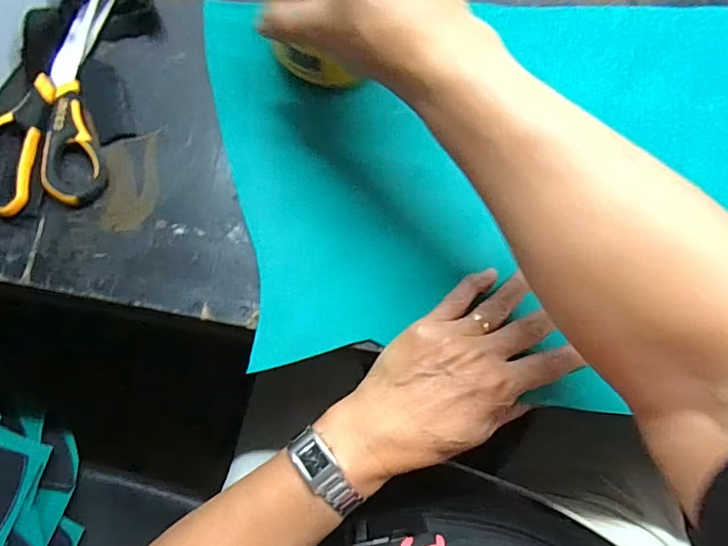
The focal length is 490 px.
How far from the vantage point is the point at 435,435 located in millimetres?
289

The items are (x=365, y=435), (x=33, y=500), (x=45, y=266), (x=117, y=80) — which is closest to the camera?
(x=365, y=435)

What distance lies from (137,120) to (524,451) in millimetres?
522

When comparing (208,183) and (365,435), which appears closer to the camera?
(365,435)

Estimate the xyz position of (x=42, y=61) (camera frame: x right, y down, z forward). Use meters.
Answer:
(-0.235, -0.153, 0.345)

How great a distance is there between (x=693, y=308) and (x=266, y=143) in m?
0.273

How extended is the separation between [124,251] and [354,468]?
21.7 centimetres

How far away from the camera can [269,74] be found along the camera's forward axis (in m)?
0.371

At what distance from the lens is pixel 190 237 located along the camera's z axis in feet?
1.115

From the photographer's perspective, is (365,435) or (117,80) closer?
(365,435)

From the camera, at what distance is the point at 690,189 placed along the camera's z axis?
23.6cm

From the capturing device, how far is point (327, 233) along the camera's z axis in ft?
1.147

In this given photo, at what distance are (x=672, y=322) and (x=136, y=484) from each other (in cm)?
52.7

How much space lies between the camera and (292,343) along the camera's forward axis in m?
0.322

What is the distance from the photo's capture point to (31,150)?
0.332 metres

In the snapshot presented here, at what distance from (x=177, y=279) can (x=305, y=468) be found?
0.157 metres

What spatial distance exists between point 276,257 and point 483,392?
161mm

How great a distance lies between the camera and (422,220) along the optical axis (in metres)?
0.352

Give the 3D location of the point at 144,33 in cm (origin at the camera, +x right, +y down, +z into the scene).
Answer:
(-17.0, -18.2, 37.6)

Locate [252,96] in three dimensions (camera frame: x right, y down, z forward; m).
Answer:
(-0.085, -0.128, 0.366)

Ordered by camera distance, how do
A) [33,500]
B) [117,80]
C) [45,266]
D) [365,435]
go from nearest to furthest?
[365,435]
[45,266]
[117,80]
[33,500]

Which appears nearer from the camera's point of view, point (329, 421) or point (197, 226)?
point (329, 421)

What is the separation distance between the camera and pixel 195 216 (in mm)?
344
